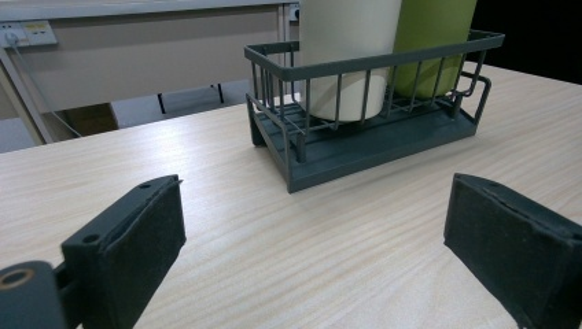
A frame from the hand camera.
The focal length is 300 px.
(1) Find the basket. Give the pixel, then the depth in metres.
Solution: (371,140), 0.29 m
